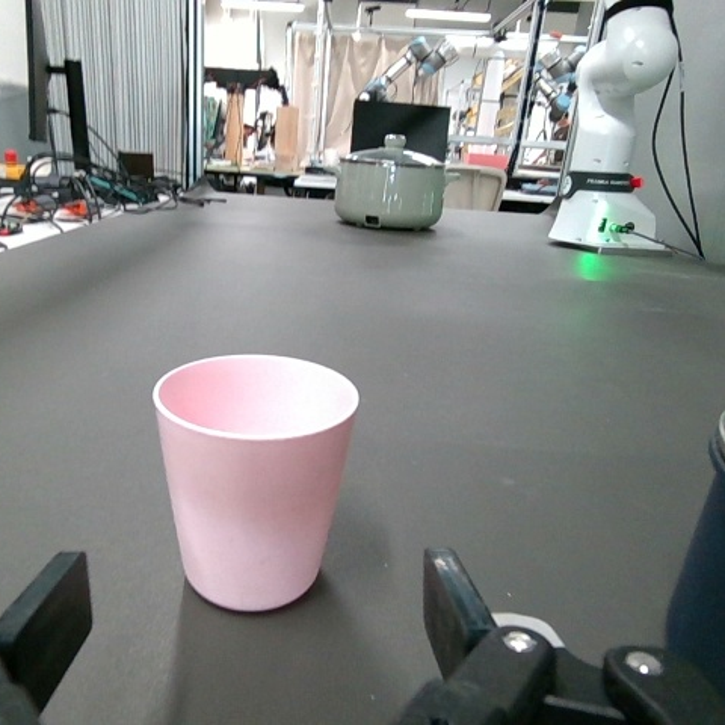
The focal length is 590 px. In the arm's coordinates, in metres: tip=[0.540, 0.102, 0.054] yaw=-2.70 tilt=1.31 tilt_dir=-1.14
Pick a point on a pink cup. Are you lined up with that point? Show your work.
Pink cup: at (277, 512)
Spot straight below the gripper: (257, 721)
Error right in the image ≈ 0.004 m
Error up in the image ≈ 0.039 m
Image right, in the arm's axes = (cos(yaw), sin(yaw)) = (cos(-2.70), sin(-2.70)) = (-0.904, -0.427)
Image up, in the arm's axes = (-sin(yaw), cos(yaw)) = (0.427, -0.904)
Move = error right * image right + error up * image up = 0.004 * (-0.904, -0.427) + 0.039 * (0.427, -0.904) = (0.013, -0.037) m
New position = tip + move = (0.540, 0.102) + (0.013, -0.037) = (0.553, 0.065) m
Distance to move = sqrt(0.013^2 + (-0.037)^2) = 0.039 m
Lined up (within 0.02 m)? 0.039 >= 0.02, so no
